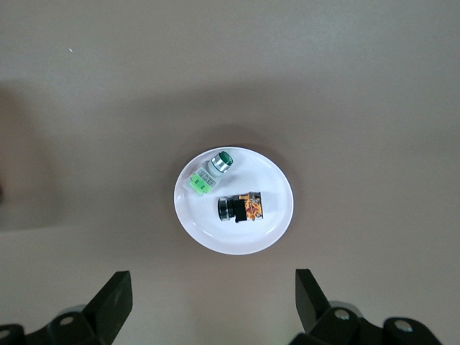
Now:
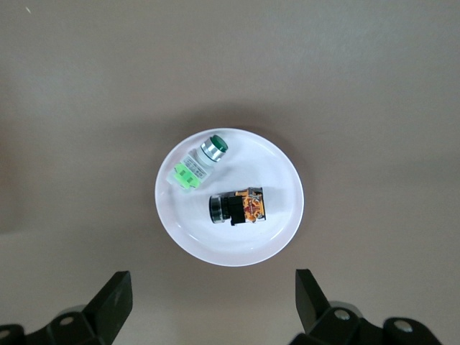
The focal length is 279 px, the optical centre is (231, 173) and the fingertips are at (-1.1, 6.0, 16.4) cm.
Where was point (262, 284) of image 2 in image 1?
[260, 269]
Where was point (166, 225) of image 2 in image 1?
[182, 222]
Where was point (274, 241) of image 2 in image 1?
[270, 234]
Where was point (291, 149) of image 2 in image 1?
[283, 161]
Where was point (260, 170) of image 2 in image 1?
[259, 178]
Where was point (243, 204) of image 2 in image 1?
[245, 206]
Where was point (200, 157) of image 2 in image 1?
[210, 169]
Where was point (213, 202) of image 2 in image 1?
[221, 204]
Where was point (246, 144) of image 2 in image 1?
[248, 158]
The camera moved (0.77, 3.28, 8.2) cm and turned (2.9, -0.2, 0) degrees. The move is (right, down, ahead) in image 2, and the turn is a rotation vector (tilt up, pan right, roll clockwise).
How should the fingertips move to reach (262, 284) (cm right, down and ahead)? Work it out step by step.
In image 1: (260, 269)
Lens distortion: small
With the camera's turn undone = (260, 269) rotated by (-2.9, 0.2, 0) degrees = (262, 285)
Disparity in y = 285 - 284 = 1 px, too small to triangulate
Depth ≈ 39.7 cm
Right of the camera = (x - centre x) · depth / focal length = (262 - 231) · 39.7 / 279 = 4.4 cm
Down from the camera = (y - centre y) · depth / focal length = (284 - 173) · 39.7 / 279 = 15.8 cm
Offset = (right, down, depth) - fingertips = (4.4, 15.8, 39.7) - (-1.1, 6.0, 16.4) = (5.5, 9.8, 23.3) cm
Is that point where the fingertips would close? no
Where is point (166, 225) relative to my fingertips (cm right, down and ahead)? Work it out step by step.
In image 1: (182, 222)
Lens distortion: small
With the camera's turn undone = (182, 222) rotated by (-2.9, 0.2, 0) degrees = (183, 237)
Disparity in x = 183 - 166 = 17 px
Pixels from centre = 183 - 231 = -48 px
Depth = (focal length · move right - pixels from centre · move ahead) / disparity = (279 · 0.77 - (-48) · 8.2) / 17 = (214.83 - (-393.6)) / 17 = 608.43 / 17 = 35.8 cm
Right of the camera = (x - centre x) · depth / focal length = (166 - 231) · 35.8 / 279 = -8.3 cm
Down from the camera = (y - centre y) · depth / focal length = (225 - 173) · 35.8 / 279 = 6.7 cm
Offset = (right, down, depth) - fingertips = (-8.3, 6.7, 35.8) - (-1.1, 6.0, 16.4) = (-7.2, 0.7, 19.4) cm
Is that point where the fingertips would close? no
